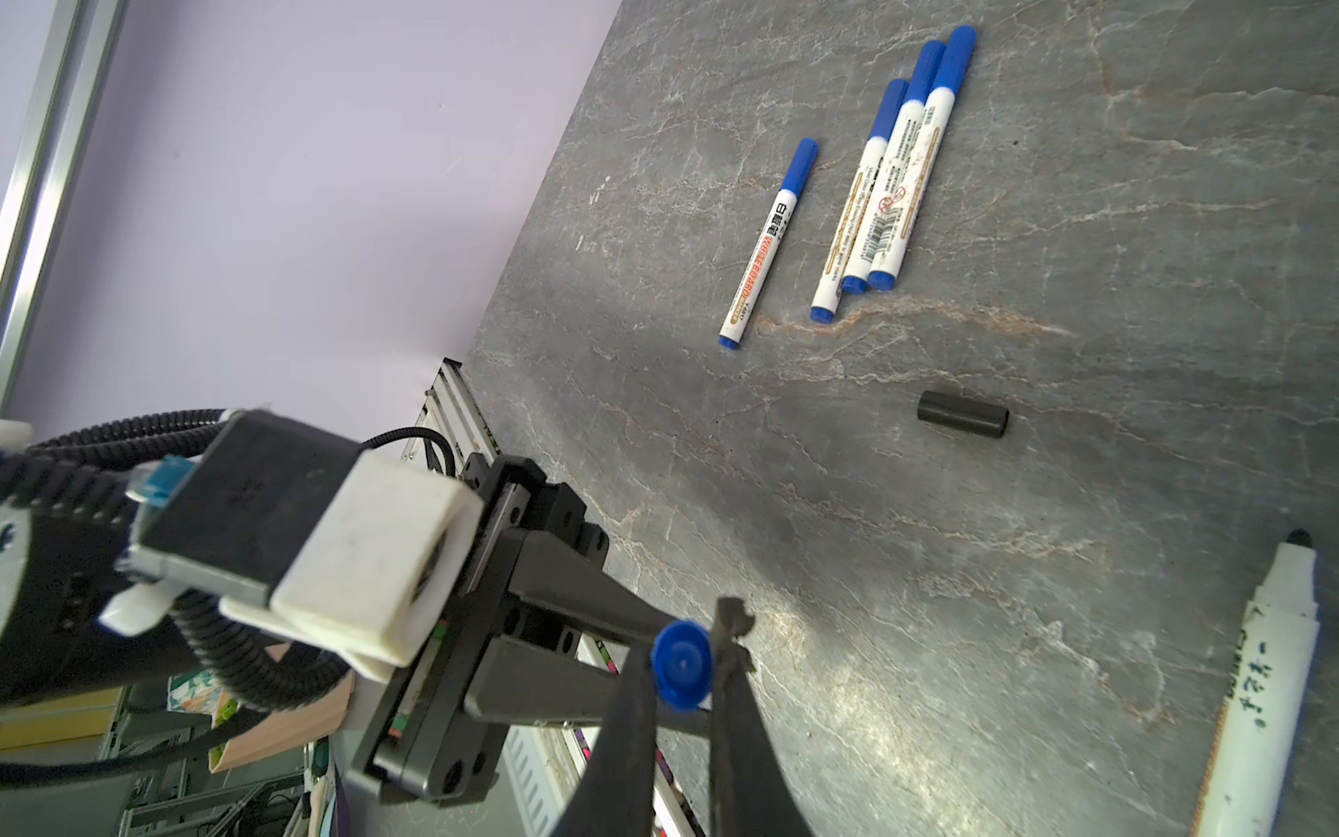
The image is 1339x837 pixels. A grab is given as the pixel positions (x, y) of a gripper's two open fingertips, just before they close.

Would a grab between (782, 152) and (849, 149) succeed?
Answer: No

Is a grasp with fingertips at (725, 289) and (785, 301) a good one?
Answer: Yes

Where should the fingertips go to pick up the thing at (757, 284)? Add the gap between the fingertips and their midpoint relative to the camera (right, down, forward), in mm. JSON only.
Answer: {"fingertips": [[746, 250], [801, 245]], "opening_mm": 44, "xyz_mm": [64, -98, 316]}

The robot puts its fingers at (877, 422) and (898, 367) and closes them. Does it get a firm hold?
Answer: No

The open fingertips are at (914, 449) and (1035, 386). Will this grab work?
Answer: No

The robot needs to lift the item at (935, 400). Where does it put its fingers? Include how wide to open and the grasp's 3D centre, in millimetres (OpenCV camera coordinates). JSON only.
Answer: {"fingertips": [[951, 456], [977, 379]], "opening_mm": 35, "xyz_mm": [131, 6, 215]}

